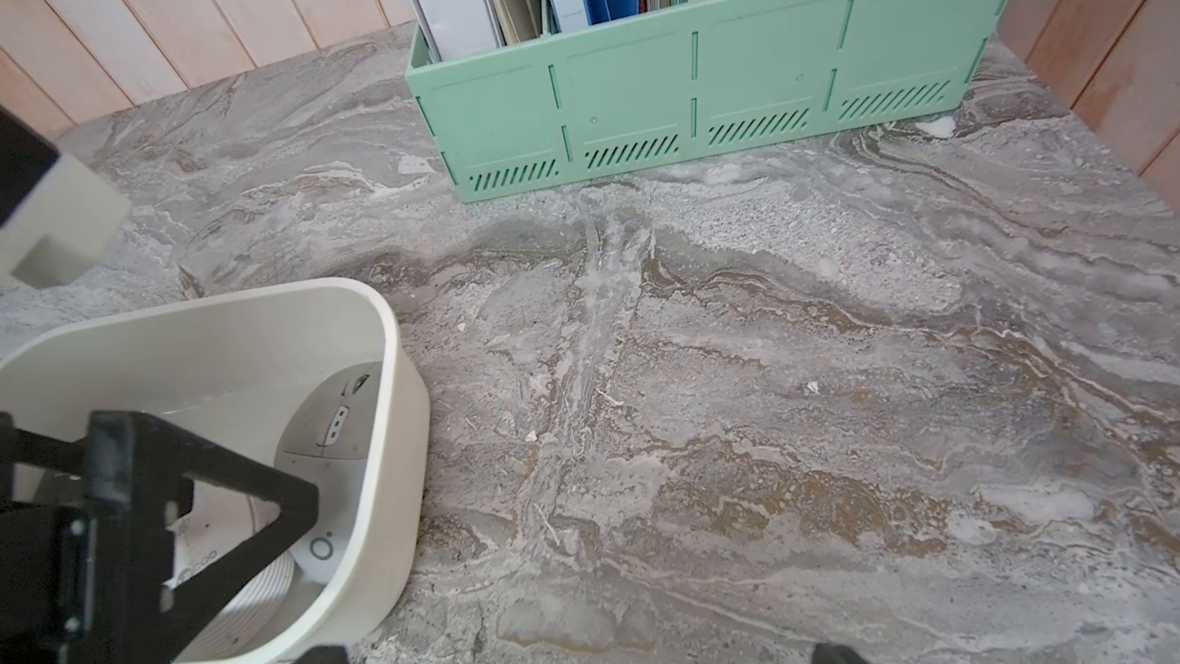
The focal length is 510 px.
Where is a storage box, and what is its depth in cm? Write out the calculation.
Position in the image: (850, 45)
Endpoints: (421, 112), (1007, 0)
Apparent size = √((1007 − 421)² + (112 − 0)²) = 597 px
Physical size ≈ 32.7 cm
Distance from the camera = focal length × physical size ÷ apparent size = 510 × 32.7 ÷ 597 = 27.9 cm
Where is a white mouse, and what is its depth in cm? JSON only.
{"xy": [322, 451], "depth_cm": 23.8}
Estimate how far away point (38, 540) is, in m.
0.124
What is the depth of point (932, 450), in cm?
22.8
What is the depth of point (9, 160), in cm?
13.8
